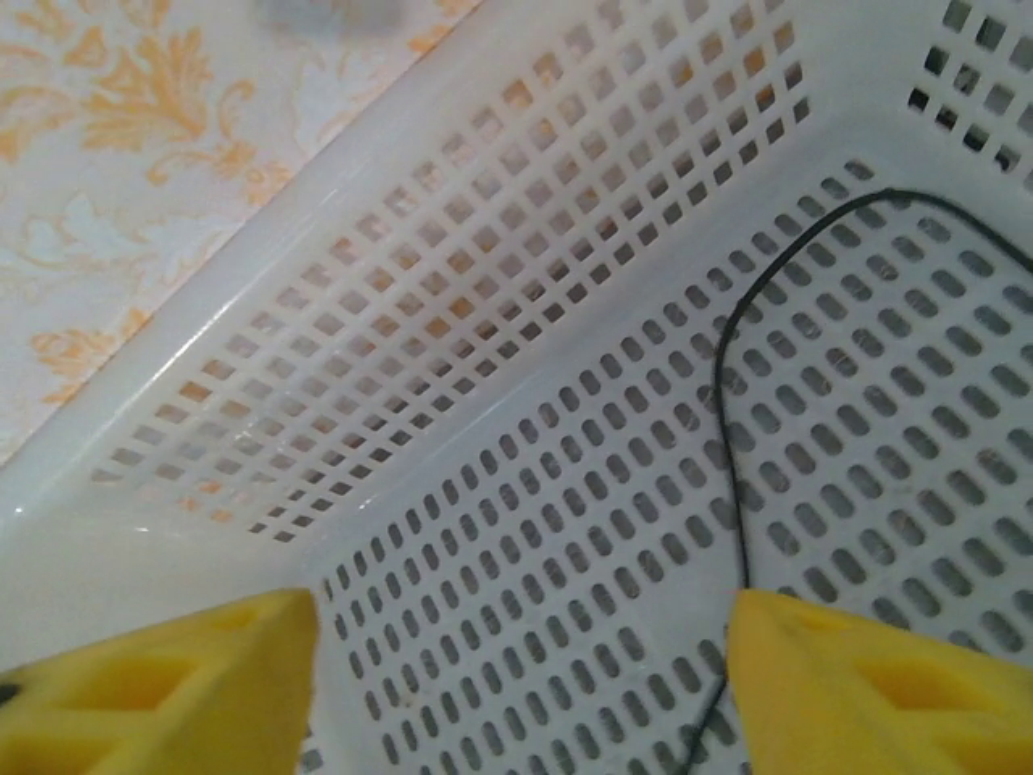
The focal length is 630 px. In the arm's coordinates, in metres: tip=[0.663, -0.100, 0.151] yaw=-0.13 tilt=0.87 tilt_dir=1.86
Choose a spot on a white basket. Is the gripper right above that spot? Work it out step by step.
White basket: pixel (422, 404)
Spot straight below the gripper: (688, 605)
Gap right in the picture: about -0.087 m
Gap up in the picture: about 0.070 m
Picture right, in the arm's axes = (cos(yaw), sin(yaw)) = (cos(-0.13), sin(-0.13)) = (0.992, -0.130)
Picture up, in the arm's axes = (-sin(yaw), cos(yaw)) = (0.130, 0.992)
Move = gap right * picture right + gap up * picture up = -0.087 * (0.992, -0.130) + 0.070 * (0.130, 0.992) = (-0.077, 0.081) m
New position = tip + move = (0.663, -0.100) + (-0.077, 0.081) = (0.586, -0.019) m
Distance to move = sqrt((-0.077)^2 + 0.081^2) = 0.112 m
Lined up (within 0.02 m)? 0.112 >= 0.02, so no
